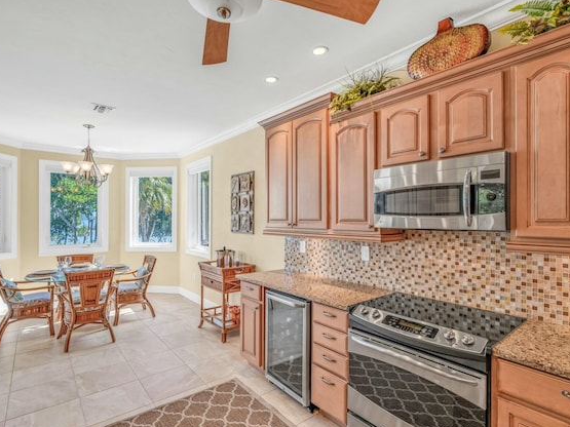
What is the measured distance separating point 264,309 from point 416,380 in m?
1.45

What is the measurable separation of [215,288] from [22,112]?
3046 mm

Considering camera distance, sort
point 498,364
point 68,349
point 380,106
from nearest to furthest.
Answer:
point 498,364 < point 380,106 < point 68,349

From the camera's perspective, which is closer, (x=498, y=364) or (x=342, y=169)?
(x=498, y=364)

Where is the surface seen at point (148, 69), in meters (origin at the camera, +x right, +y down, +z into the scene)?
(-1.14, -1.20, 2.76)

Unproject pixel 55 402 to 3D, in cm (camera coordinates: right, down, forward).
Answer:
(-181, 150, 260)

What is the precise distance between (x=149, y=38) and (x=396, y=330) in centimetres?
246

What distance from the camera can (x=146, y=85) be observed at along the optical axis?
3113 millimetres

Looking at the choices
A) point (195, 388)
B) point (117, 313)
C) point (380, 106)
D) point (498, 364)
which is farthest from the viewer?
point (117, 313)

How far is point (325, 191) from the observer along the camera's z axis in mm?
2727

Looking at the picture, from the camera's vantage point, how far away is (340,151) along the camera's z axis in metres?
2.61

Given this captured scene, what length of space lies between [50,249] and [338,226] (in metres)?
5.35

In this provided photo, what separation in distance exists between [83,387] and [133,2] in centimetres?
299

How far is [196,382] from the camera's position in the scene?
2.96m

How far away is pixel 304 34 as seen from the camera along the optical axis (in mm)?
2266

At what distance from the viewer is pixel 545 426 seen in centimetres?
138

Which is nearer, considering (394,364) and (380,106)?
(394,364)

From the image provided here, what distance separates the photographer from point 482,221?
1.77m

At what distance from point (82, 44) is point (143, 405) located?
8.99 feet

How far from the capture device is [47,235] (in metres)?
5.60

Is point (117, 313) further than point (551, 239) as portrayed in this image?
Yes

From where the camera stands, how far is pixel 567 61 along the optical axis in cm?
155

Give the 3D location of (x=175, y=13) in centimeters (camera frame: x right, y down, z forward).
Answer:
(-66, -120, 201)
